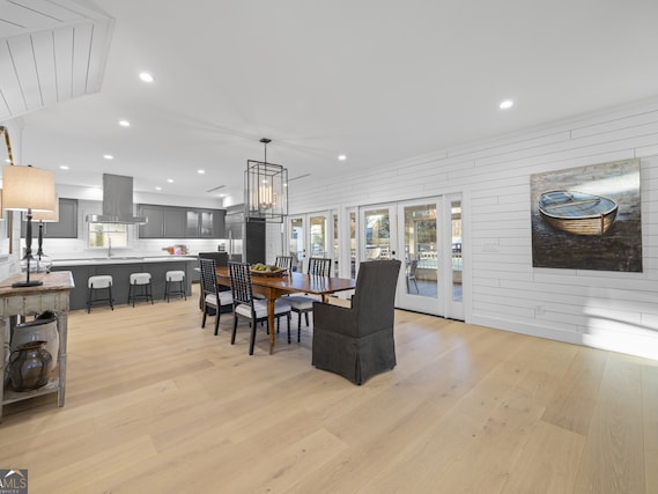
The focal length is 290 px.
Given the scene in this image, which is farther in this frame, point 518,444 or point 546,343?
point 546,343

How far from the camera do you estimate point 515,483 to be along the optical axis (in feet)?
4.84

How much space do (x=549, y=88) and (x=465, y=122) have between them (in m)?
0.88

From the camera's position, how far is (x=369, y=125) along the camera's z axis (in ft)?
11.9

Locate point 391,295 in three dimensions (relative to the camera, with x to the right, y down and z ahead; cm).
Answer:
(59, 46, 277)

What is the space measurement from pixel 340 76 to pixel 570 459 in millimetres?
3114

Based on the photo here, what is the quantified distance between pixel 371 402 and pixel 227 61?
2923mm

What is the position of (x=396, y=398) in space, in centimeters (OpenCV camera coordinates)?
(52, 118, 226)

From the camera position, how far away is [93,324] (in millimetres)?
4264

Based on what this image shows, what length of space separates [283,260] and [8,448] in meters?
3.67

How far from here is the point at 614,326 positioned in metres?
3.22

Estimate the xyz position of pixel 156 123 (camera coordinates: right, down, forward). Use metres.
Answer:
(-2.09, -1.50, 3.46)

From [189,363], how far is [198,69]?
273 centimetres

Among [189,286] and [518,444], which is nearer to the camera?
[518,444]

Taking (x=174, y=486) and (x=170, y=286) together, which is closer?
(x=174, y=486)

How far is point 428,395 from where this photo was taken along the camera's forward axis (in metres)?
2.31

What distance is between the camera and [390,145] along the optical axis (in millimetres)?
4378

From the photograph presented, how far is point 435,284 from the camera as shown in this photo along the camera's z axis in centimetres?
477

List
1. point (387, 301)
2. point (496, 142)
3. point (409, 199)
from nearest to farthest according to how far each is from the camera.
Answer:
point (387, 301) < point (496, 142) < point (409, 199)

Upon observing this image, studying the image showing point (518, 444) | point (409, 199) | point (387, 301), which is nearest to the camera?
point (518, 444)

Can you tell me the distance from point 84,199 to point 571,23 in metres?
9.29

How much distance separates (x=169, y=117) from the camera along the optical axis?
130 inches

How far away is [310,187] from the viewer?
6914 mm
